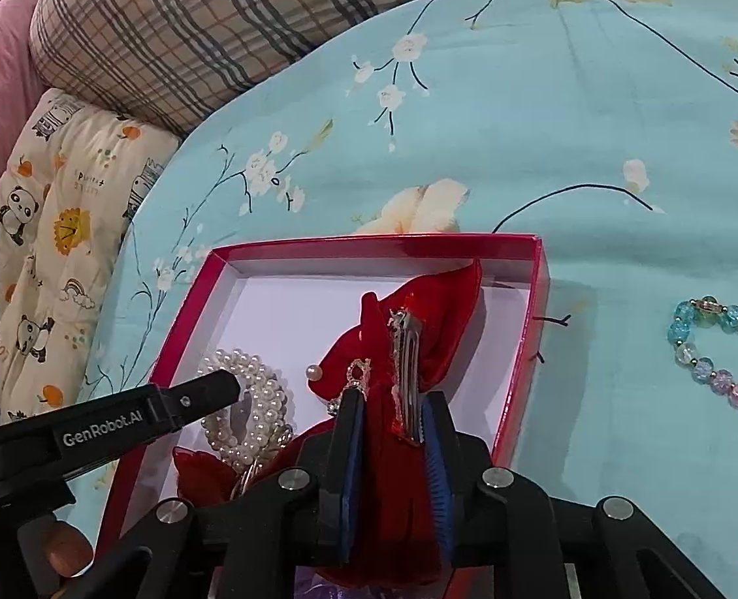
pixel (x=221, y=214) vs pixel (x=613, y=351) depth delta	0.167 m.
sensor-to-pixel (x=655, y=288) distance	0.127 m.
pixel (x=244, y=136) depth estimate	0.314 m.
